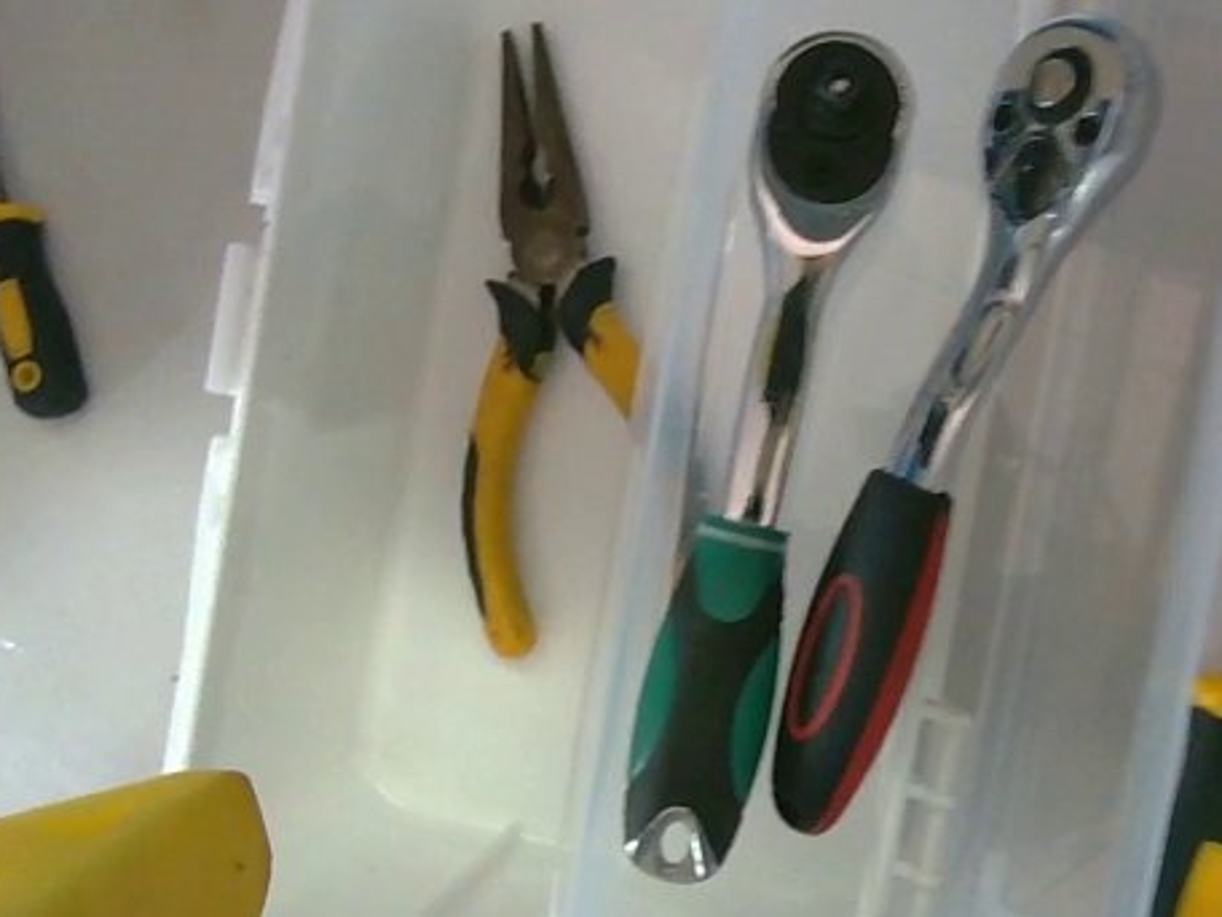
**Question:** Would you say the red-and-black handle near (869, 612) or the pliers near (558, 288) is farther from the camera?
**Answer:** The pliers

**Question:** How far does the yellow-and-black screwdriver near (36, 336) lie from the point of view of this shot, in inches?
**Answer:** ~11 inches

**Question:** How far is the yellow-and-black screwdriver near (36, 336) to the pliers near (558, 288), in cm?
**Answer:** ~15 centimetres

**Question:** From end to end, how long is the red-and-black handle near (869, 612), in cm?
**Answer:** ~6 centimetres

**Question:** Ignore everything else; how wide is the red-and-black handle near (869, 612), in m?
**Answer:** ~0.02 metres

